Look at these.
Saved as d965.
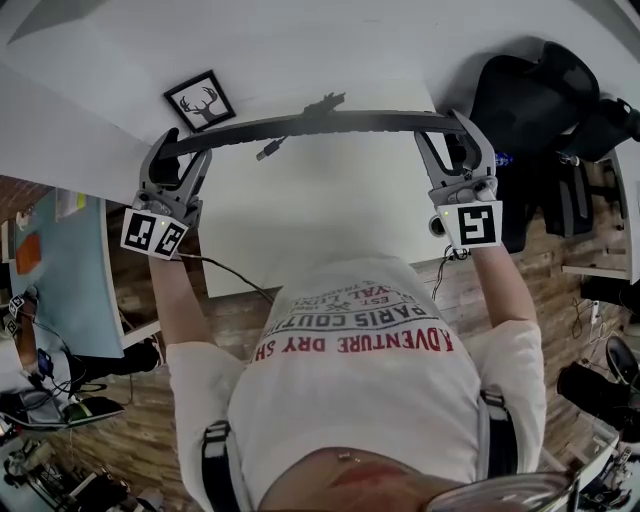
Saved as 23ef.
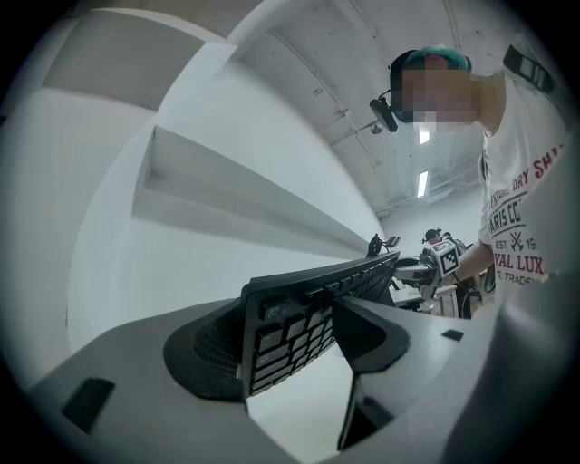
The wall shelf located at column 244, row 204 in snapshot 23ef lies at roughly 49.5 centimeters from the camera.
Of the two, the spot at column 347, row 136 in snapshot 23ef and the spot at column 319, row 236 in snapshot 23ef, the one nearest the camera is the spot at column 319, row 236 in snapshot 23ef.
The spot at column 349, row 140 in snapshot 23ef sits 184.0 centimeters from the camera.
